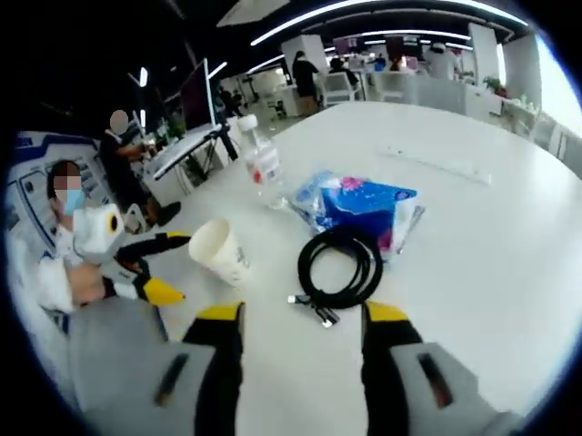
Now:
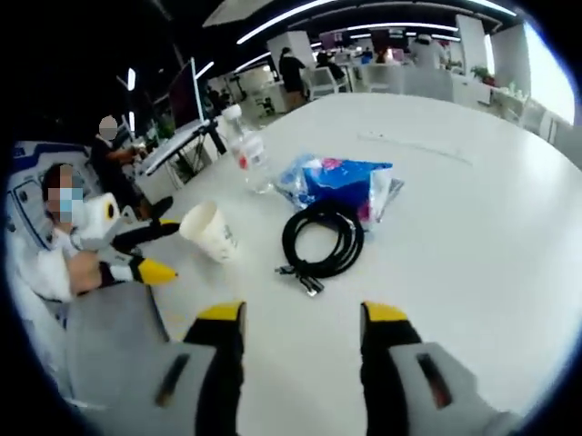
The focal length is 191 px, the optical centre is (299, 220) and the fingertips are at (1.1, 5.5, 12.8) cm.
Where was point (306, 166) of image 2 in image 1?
[324, 186]
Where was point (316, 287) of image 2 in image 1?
[331, 318]
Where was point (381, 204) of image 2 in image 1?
[403, 235]
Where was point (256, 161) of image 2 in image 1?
[271, 176]
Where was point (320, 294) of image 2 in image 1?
[335, 326]
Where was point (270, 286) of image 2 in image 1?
[283, 313]
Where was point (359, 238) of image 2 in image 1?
[379, 270]
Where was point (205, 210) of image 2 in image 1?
[216, 230]
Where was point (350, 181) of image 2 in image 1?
[373, 209]
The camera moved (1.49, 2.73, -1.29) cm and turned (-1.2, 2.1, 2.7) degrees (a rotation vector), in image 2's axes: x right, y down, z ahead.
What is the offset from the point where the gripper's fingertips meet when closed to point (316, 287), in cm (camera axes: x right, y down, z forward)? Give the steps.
Same point in image 1: (331, 318)
Lens distortion: too large to triangulate
Depth ≈ 19.8 cm
Right of the camera ≈ 1.8 cm
Down from the camera ≈ 7.3 cm
From the fingertips = (right, down, depth) − fingertips = (1.8, 7.3, 19.8) − (1.1, 5.5, 12.8) = (0.7, 1.8, 7.0) cm
Would the fingertips close on that exact spot? no
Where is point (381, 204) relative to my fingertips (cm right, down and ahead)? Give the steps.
Same point in image 1: (403, 235)
Lens distortion: too large to triangulate
Depth ≈ 22.2 cm
Right of the camera ≈ 10.2 cm
Down from the camera ≈ -1.9 cm
From the fingertips = (right, down, depth) − fingertips = (10.2, -1.9, 22.2) − (1.1, 5.5, 12.8) = (9.1, -7.4, 9.4) cm
Would the fingertips close on that exact spot? no
